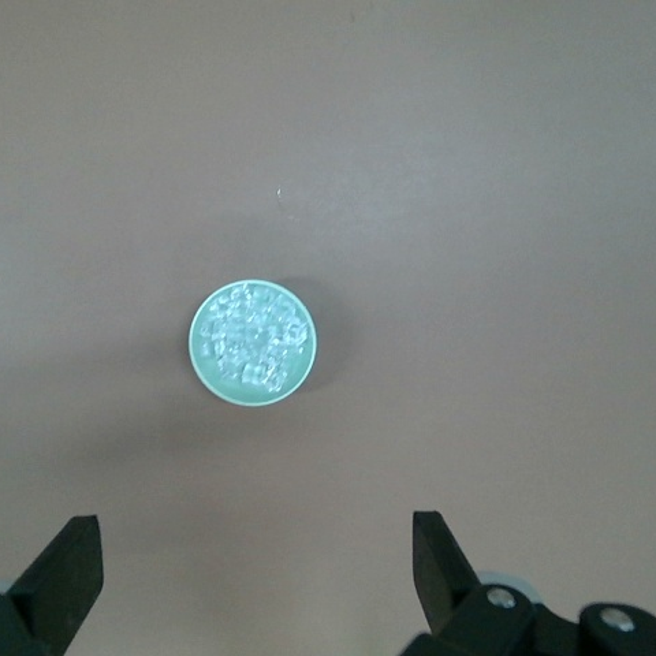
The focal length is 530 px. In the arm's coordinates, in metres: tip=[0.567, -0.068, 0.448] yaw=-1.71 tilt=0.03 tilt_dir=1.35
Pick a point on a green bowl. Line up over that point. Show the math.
Green bowl: pixel (242, 392)
Spot straight below the gripper: (290, 341)
Error right in the picture ≈ -0.053 m
Error up in the picture ≈ -0.055 m
Picture right, in the arm's axes = (cos(yaw), sin(yaw)) = (cos(-1.71), sin(-1.71)) = (-0.139, -0.990)
Picture up, in the arm's axes = (-sin(yaw), cos(yaw)) = (0.990, -0.139)
Move = error right × picture right + error up × picture up = -0.053 × (-0.139, -0.990) + (-0.055) × (0.990, -0.139) = (-0.047, 0.060) m
New position = tip + move = (0.567, -0.068) + (-0.047, 0.060) = (0.520, -0.008) m
Length of the move = √((-0.047)² + 0.060²) = 0.076 m
Already lined up (within 0.02 m)? 0.076 ≥ 0.02, so no
